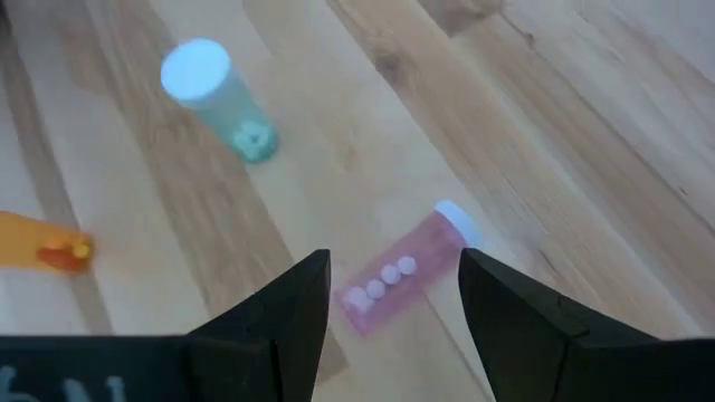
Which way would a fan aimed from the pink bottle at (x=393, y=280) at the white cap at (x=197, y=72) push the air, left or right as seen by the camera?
Left
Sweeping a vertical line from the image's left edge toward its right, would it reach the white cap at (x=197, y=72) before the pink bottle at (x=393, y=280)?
Yes
